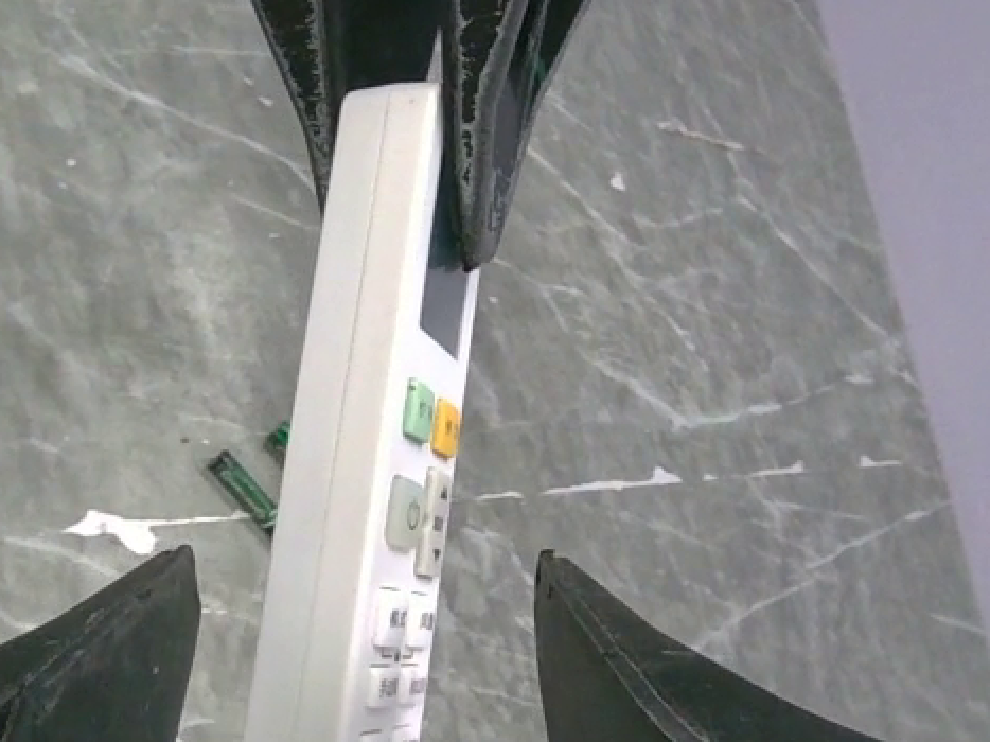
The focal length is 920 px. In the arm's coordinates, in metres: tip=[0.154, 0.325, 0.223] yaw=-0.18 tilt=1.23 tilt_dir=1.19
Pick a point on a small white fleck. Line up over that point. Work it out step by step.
Small white fleck: at (119, 526)
Going straight down, the gripper lands at: (360, 577)
Error right in the picture ≈ 0.008 m, ignoring height (the point only appears left of the landing spot because of the viewpoint)
Error up in the picture ≈ 0.053 m
Picture right, in the arm's axes = (cos(yaw), sin(yaw)) = (cos(-0.18), sin(-0.18)) = (0.984, -0.179)
Picture up, in the arm's axes = (-sin(yaw), cos(yaw)) = (0.179, 0.984)
Move = error right × picture right + error up × picture up = 0.008 × (0.984, -0.179) + 0.053 × (0.179, 0.984) = (0.017, 0.051) m
Target = tip + move = (0.154, 0.325) + (0.017, 0.051) = (0.171, 0.376) m
Length of the move = √(0.017² + 0.051²) = 0.054 m
Already lined up (within 0.02 m)? 0.054 ≥ 0.02, so no
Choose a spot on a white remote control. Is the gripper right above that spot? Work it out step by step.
White remote control: at (372, 531)
Going straight down, the gripper lands at: (360, 577)
Error right in the picture ≈ 0.001 m
Error up in the picture ≈ 0.007 m
Picture right, in the arm's axes = (cos(yaw), sin(yaw)) = (cos(-0.18), sin(-0.18)) = (0.984, -0.179)
Picture up, in the arm's axes = (-sin(yaw), cos(yaw)) = (0.179, 0.984)
Move = error right × picture right + error up × picture up = 0.001 × (0.984, -0.179) + 0.007 × (0.179, 0.984) = (0.002, 0.007) m
Target = tip + move = (0.154, 0.325) + (0.002, 0.007) = (0.156, 0.332) m
Length of the move = √(0.002² + 0.007²) = 0.007 m
Lined up (within 0.02 m)? 0.007 < 0.02, so yes
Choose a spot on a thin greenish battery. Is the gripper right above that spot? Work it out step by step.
Thin greenish battery: at (244, 488)
Going straight down, the gripper lands at: (360, 577)
Error right in the picture ≈ 0.054 m, ignoring height (the point only appears left of the landing spot because of the viewpoint)
Error up in the picture ≈ 0.074 m
Picture right, in the arm's axes = (cos(yaw), sin(yaw)) = (cos(-0.18), sin(-0.18)) = (0.984, -0.179)
Picture up, in the arm's axes = (-sin(yaw), cos(yaw)) = (0.179, 0.984)
Move = error right × picture right + error up × picture up = 0.054 × (0.984, -0.179) + 0.074 × (0.179, 0.984) = (0.066, 0.063) m
Target = tip + move = (0.154, 0.325) + (0.066, 0.063) = (0.220, 0.388) m
Length of the move = √(0.066² + 0.063²) = 0.091 m
Lined up (within 0.02 m)? 0.091 ≥ 0.02, so no
